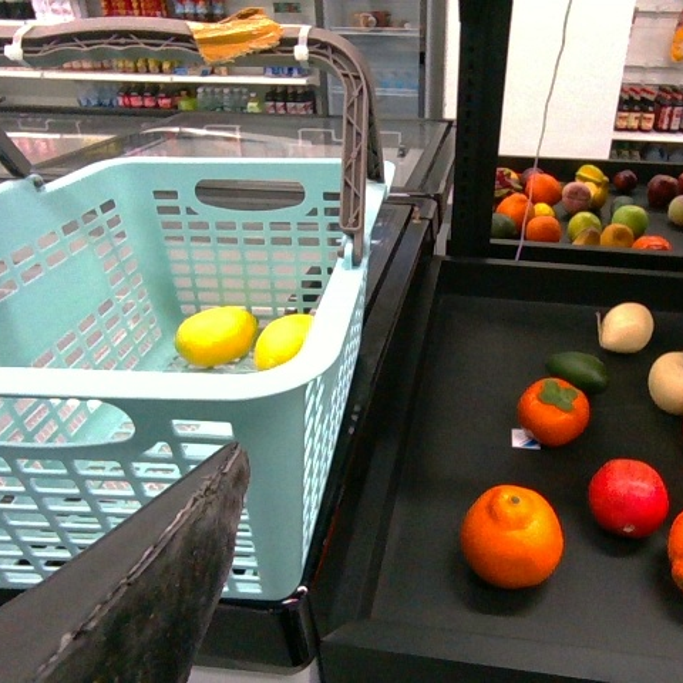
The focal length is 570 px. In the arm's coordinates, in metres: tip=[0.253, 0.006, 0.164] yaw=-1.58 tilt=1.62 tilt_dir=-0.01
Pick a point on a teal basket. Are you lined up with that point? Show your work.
Teal basket: at (154, 429)
Spot straight below the gripper: below the image
Gap right in the image ≈ -0.120 m
Gap up in the image ≈ 0.119 m
Image right, in the arm's axes = (cos(yaw), sin(yaw)) = (cos(-1.58), sin(-1.58)) = (-0.009, -1.000)
Image up, in the arm's axes = (-sin(yaw), cos(yaw)) = (1.000, -0.009)
Move = gap right × image right + gap up × image up = -0.120 × (-0.009, -1.000) + 0.119 × (1.000, -0.009) = (0.120, 0.119) m
New position = tip + move = (0.253, 0.006) + (0.120, 0.119) = (0.373, 0.125) m
Length of the move = √(0.120² + 0.119²) = 0.169 m
Lined up (within 0.02 m)? 0.169 ≥ 0.02, so no
